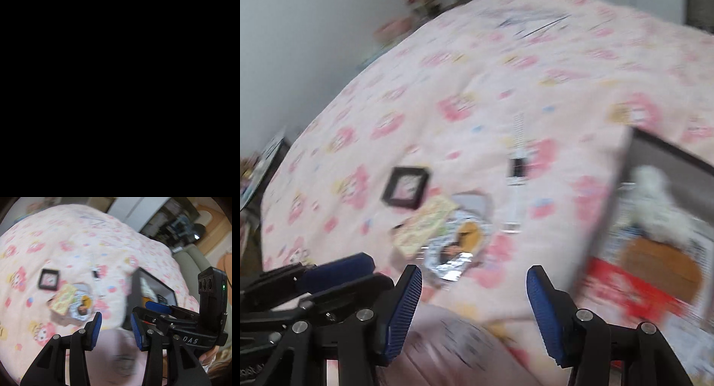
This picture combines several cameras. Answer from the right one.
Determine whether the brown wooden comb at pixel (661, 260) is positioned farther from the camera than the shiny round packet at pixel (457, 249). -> no
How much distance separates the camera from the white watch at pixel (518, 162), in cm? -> 36.2 centimetres
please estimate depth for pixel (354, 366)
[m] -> 0.048 metres
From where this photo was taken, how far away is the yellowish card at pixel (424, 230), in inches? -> 13.1 inches
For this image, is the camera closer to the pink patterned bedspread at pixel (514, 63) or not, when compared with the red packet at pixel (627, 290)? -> no
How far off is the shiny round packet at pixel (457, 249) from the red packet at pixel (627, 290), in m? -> 0.214 metres
